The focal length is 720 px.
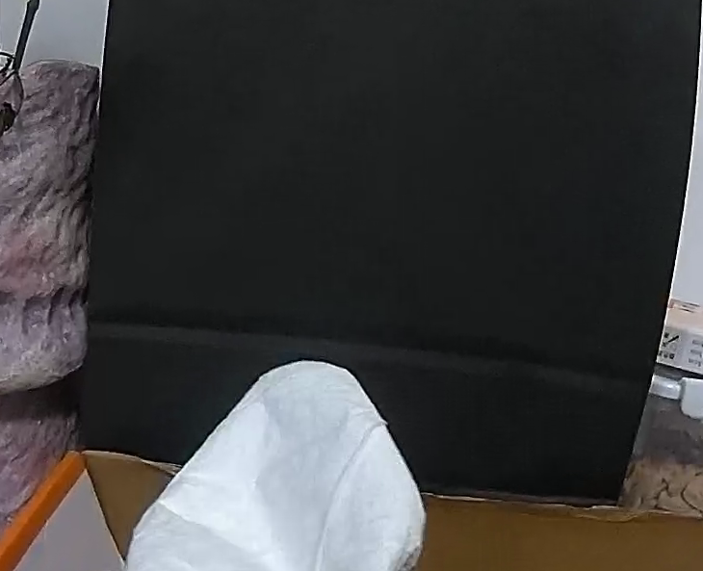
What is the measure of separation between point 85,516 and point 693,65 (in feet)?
1.06

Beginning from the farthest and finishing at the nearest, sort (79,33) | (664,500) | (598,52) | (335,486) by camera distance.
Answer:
(79,33)
(664,500)
(598,52)
(335,486)

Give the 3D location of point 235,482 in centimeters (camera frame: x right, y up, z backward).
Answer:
(-2.8, -4.8, -16.8)

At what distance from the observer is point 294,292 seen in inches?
11.73

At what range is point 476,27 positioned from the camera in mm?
280

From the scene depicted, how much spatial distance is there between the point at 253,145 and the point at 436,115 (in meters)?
0.07

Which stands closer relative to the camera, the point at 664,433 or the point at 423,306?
the point at 423,306

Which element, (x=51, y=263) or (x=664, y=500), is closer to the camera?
(x=51, y=263)

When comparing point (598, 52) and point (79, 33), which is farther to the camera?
point (79, 33)

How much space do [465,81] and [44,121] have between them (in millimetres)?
174

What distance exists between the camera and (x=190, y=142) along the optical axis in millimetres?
284

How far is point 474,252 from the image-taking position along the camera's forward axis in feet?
0.97

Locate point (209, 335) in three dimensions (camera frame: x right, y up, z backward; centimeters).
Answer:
(-6.0, -2.1, -29.8)

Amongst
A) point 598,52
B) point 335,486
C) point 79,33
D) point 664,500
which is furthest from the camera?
point 79,33

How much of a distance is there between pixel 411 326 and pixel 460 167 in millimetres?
70

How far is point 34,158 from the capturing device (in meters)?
0.28

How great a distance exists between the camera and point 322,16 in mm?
279

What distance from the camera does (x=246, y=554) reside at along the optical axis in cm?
14.7

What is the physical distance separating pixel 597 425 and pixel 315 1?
0.718 feet

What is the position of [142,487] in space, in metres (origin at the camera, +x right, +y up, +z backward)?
(-0.090, -0.087, -0.292)

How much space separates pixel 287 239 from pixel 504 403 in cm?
11.7

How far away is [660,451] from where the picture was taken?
1.138ft

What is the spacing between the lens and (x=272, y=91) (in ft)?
0.93
